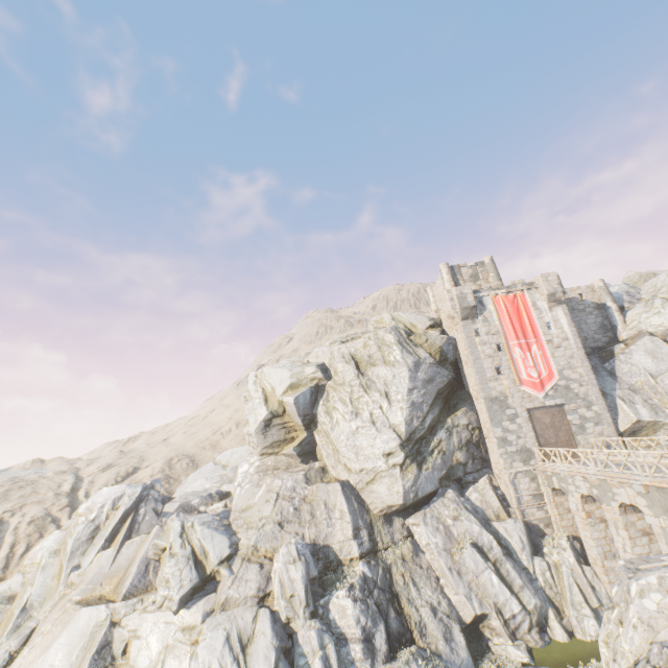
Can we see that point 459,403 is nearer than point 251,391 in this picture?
Yes

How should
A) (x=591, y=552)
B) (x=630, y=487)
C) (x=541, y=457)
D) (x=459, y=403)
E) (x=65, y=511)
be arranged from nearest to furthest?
1. (x=630, y=487)
2. (x=591, y=552)
3. (x=541, y=457)
4. (x=459, y=403)
5. (x=65, y=511)

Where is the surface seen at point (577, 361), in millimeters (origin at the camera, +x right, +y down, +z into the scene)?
(19542, 2218, 26781)

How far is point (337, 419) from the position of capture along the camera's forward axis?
27594 millimetres

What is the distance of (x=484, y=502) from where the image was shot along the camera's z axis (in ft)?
79.8

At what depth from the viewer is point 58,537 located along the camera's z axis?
25.8m

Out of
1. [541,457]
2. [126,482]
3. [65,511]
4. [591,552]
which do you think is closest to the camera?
[591,552]

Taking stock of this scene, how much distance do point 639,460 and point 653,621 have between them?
19.0m

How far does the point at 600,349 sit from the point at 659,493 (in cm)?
1848

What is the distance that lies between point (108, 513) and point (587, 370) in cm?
3909

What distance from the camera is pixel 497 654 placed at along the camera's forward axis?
18016 millimetres

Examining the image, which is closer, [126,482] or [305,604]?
[305,604]

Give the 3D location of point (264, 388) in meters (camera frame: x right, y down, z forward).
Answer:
(-6.82, 5.38, 32.81)

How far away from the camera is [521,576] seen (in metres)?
20.2

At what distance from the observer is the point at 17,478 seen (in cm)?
4244

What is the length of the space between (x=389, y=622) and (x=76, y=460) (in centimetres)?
5989

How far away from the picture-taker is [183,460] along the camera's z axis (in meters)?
45.6

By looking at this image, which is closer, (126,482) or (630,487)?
(630,487)

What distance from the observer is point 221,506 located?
85.4 feet

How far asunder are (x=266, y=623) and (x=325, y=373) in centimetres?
1768

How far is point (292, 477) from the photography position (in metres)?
26.5

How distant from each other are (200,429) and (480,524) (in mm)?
51219

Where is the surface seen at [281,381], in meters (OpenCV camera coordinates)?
(-4.90, 4.41, 31.03)
